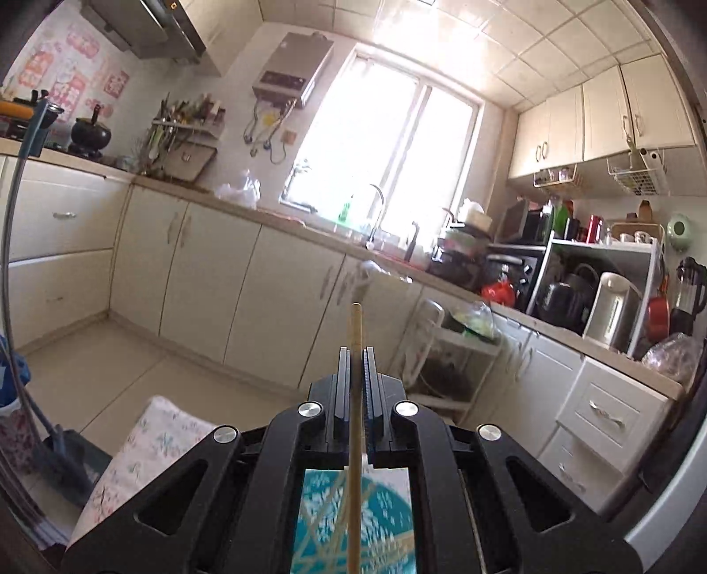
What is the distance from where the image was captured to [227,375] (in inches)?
46.04

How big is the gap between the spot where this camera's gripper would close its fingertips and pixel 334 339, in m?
1.066

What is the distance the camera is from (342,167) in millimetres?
1649

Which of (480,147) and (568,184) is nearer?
(568,184)

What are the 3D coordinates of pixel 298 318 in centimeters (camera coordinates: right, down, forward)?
(-22.7, 13.4, 114.6)

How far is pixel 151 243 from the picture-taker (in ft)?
3.301

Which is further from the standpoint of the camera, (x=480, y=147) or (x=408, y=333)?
(x=480, y=147)

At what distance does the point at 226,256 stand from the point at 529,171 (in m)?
1.810

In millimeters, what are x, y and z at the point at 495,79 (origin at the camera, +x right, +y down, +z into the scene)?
(1041, -1512, 1338)

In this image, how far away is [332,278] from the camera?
113.3cm

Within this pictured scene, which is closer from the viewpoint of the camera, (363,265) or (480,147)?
(363,265)

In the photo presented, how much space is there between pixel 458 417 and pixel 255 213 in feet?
4.161

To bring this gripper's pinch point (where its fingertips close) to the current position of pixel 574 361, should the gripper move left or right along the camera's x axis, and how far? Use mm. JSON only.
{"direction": "right", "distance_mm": 739}

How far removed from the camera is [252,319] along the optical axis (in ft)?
3.695

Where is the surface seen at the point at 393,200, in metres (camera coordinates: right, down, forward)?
(0.276, -0.576, 1.736)

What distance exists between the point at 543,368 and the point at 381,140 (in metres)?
1.641

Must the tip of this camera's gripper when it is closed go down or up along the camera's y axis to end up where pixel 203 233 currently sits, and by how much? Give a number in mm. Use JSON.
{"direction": "up", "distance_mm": 268}

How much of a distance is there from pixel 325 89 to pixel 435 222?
3.934 ft

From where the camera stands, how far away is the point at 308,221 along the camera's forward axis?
1634mm

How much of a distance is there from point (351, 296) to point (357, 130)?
1195mm

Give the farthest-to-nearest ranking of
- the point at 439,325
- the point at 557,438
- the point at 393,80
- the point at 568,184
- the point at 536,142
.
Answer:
the point at 393,80
the point at 536,142
the point at 568,184
the point at 439,325
the point at 557,438

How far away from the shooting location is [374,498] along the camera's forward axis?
0.621ft

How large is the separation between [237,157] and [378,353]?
1.435m

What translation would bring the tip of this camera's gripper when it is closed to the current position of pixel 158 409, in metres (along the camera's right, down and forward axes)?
(-0.315, 0.164, 0.197)

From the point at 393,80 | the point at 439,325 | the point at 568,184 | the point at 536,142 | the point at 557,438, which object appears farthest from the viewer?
the point at 393,80

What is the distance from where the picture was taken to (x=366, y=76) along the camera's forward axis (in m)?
1.568

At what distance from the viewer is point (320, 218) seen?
1.642 meters
